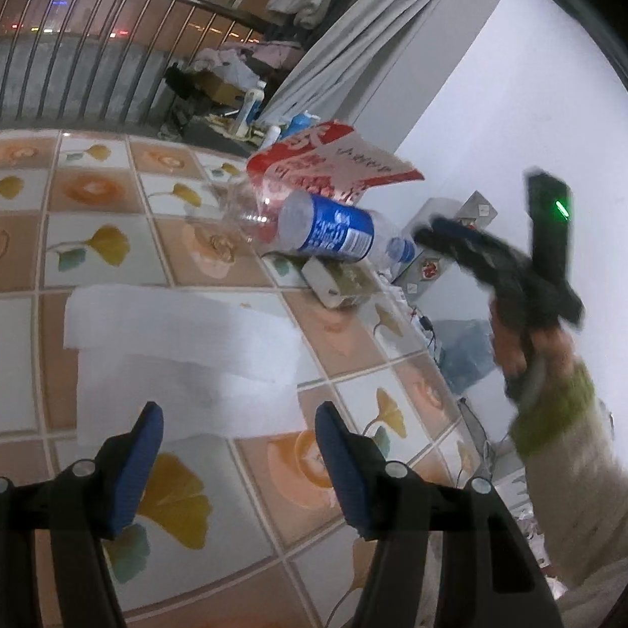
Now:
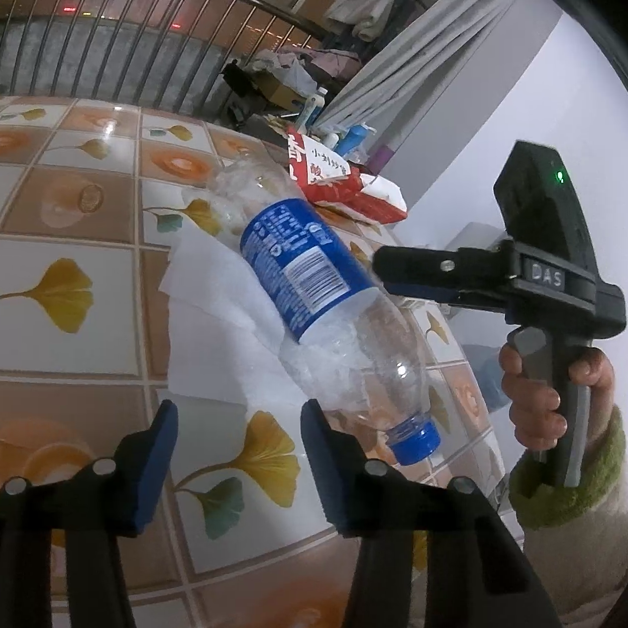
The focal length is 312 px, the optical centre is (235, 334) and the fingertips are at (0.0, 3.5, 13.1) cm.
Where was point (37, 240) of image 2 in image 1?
out of view
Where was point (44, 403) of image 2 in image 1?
out of view
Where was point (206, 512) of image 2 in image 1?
[112, 558]
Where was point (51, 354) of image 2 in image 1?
out of view
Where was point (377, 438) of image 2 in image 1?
[308, 463]
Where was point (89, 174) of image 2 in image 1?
out of view
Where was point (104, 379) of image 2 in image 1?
[7, 436]
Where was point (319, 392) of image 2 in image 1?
[239, 421]
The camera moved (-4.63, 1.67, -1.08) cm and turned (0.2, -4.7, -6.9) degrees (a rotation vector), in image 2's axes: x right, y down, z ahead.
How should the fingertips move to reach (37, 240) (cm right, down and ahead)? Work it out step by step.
Match in image 1: out of view, so can't triangulate
Estimated depth ≈ 16.0 cm
Right of the camera ≈ -12.4 cm
Down from the camera ≈ -5.9 cm
From the fingertips = (right, down, depth) - fingertips = (-12.4, -5.9, 16.0) - (0.0, 3.5, 13.1) = (-12.4, -9.4, 2.9) cm
Between the fingers? no
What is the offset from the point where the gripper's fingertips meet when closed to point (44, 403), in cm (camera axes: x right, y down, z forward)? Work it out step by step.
Match in image 1: out of view, so can't triangulate
Estimated depth ≈ 11.6 cm
Right of the camera ≈ -8.4 cm
Down from the camera ≈ 3.1 cm
From the fingertips = (right, down, depth) - fingertips = (-8.4, 3.1, 11.6) - (0.0, 3.5, 13.1) = (-8.4, -0.4, -1.5) cm
Between the fingers? no
